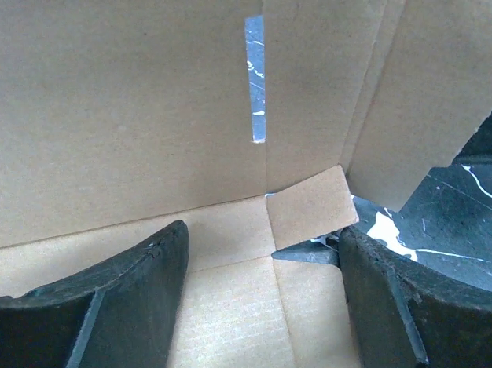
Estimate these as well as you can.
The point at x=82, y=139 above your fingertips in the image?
Yes.
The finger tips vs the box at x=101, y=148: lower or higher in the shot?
Lower.
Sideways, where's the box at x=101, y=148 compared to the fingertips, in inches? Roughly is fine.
Left 2 inches.
